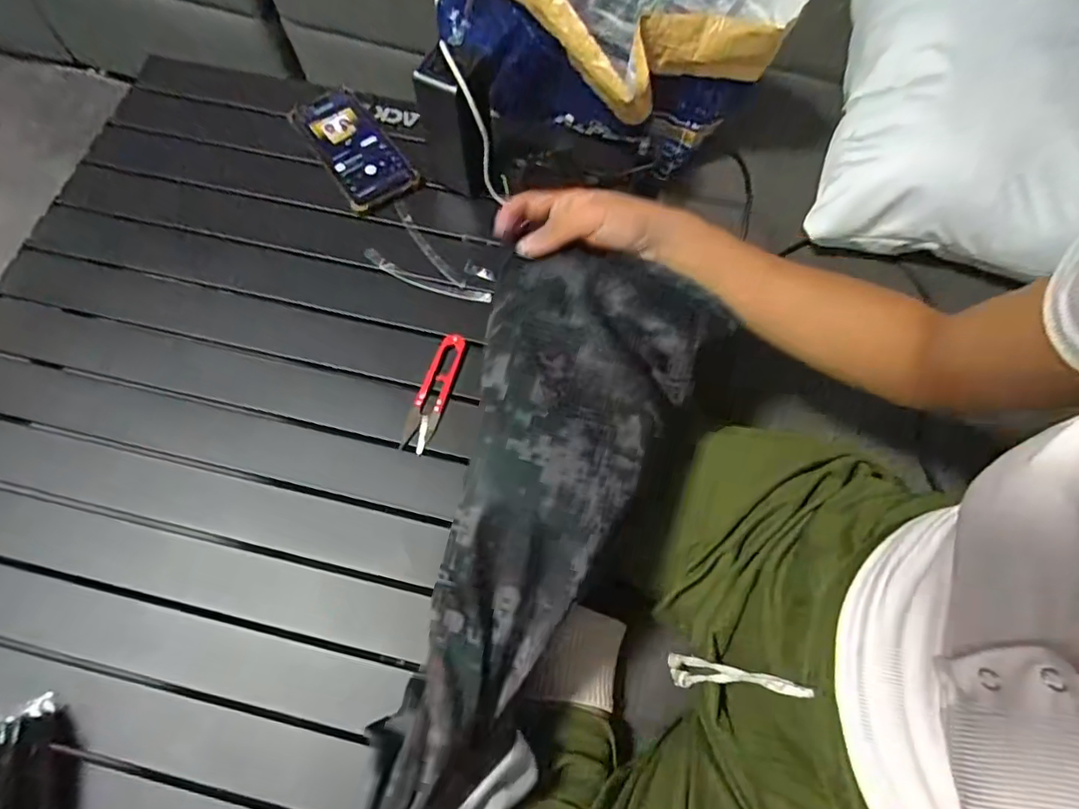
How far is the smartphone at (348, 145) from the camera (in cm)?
64.5
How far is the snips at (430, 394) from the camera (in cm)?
54.6
